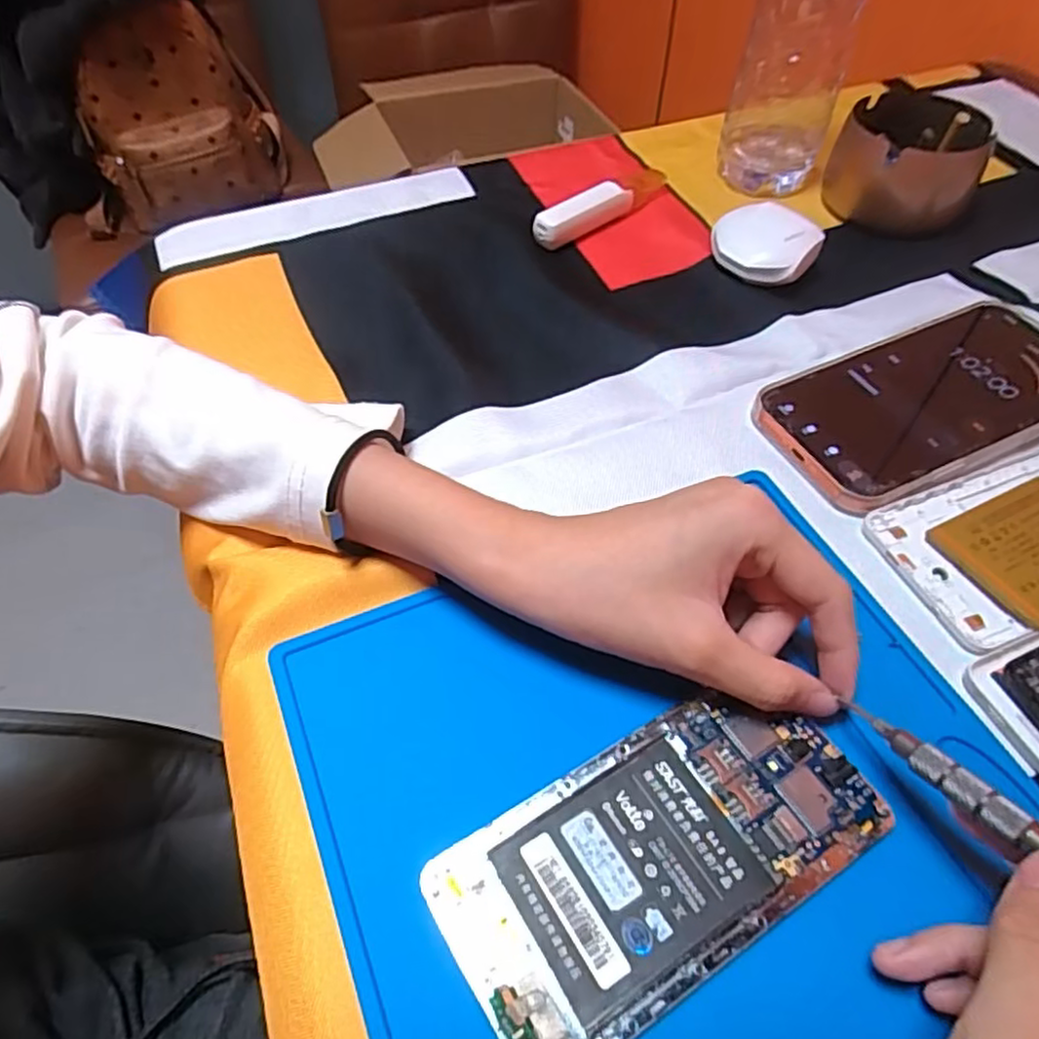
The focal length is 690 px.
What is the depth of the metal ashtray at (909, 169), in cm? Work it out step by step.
Edges: (835, 139), (977, 188)
Physical size ≈ 9.2 cm
Apparent size = √((977 - 835)² + (188 - 139)²) = 150 px
Depth = focal length × physical size / apparent size = 690 × 9.2 / 150 = 42.3 cm
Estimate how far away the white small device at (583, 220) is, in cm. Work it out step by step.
Edges: (534, 237), (631, 191)
Physical size ≈ 6.6 cm
Apparent size = √((631 - 534)² + (237 - 191)²) = 107 px
Depth = focal length × physical size / apparent size = 690 × 6.6 / 107 = 42.6 cm
